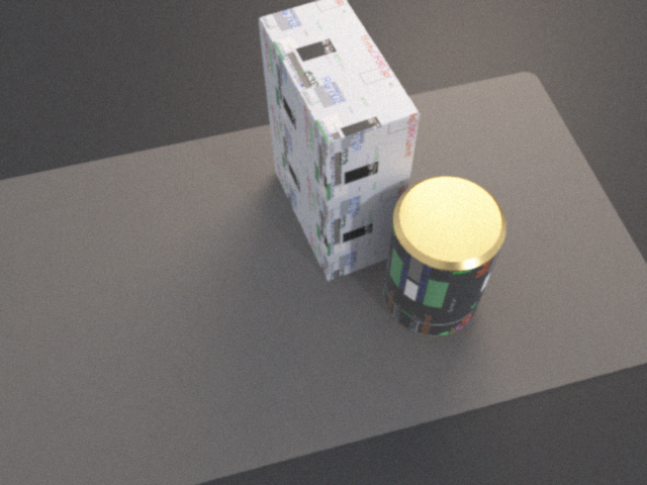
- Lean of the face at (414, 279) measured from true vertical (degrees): 0°
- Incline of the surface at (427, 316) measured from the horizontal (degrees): 90°
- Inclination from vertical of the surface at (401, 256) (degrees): 0°
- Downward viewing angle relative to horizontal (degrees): 59°
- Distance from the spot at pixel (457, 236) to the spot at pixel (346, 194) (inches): 3 inches
